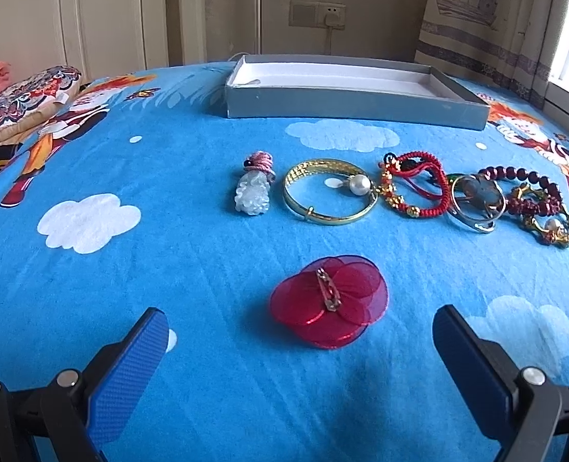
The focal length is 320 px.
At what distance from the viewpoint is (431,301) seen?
5.72 inches

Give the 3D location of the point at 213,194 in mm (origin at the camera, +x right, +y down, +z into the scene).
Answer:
(-47, -24, 208)

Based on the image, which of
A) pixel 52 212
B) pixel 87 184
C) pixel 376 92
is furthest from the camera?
pixel 376 92

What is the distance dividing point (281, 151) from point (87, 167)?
0.173 m

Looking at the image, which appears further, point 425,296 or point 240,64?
point 240,64

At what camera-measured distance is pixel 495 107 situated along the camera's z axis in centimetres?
39.4

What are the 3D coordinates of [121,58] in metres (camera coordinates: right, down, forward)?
(-0.547, -0.560, 0.845)

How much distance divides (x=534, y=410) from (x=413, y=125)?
0.997ft

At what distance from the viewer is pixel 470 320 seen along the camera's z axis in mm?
135

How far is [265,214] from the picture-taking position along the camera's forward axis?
0.635ft

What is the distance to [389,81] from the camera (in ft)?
1.371

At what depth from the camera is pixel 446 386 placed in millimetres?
112

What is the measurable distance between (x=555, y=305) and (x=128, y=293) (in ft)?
0.789

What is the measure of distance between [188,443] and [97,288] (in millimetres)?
96

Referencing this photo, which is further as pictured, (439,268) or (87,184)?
(87,184)

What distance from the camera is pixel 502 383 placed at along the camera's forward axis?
0.061 m

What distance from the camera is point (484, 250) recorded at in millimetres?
170

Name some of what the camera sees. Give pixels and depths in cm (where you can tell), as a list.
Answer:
- pale jade pendant (251, 194): 19.0 cm
- bed (198, 274): 16.0 cm
- red braided cord bracelet (411, 185)
- patterned cushion (24, 102)
- red flower brooch (330, 300): 12.2 cm
- shallow grey box (354, 105): 29.3 cm
